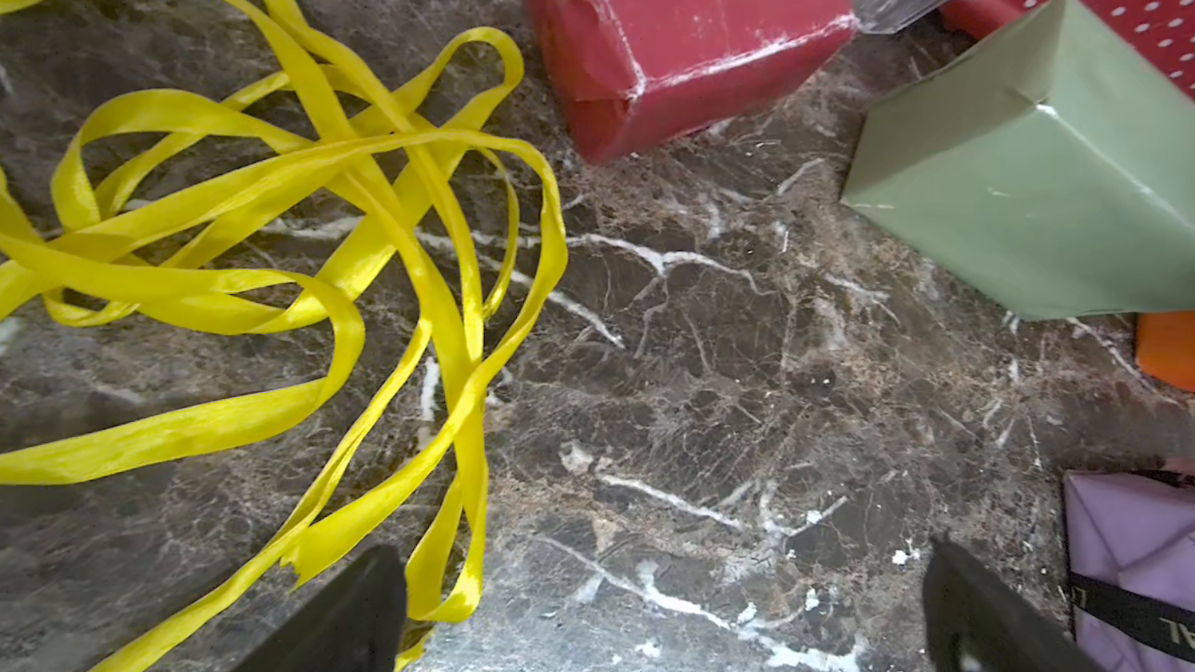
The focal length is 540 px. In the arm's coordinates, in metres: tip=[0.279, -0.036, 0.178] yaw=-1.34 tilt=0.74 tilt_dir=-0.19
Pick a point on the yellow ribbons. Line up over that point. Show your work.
Yellow ribbons: at (150, 437)
Going straight down, the gripper lands at: (533, 458)
Offset right in the picture: about -0.144 m
Offset up in the picture: about 0.013 m
Picture right, in the arm's axes = (cos(yaw), sin(yaw)) = (cos(-1.34), sin(-1.34)) = (0.229, -0.973)
Picture up, in the arm's axes = (-sin(yaw), cos(yaw)) = (0.973, 0.229)
Move = offset right * picture right + offset up * picture up = -0.144 * (0.229, -0.973) + 0.013 * (0.973, 0.229) = (-0.020, 0.143) m
New position = tip + move = (0.279, -0.036) + (-0.020, 0.143) = (0.259, 0.107) m
Distance to move = sqrt((-0.020)^2 + 0.143^2) = 0.144 m
Lined up before the move (within 0.02 m)? 0.144 >= 0.02, so no
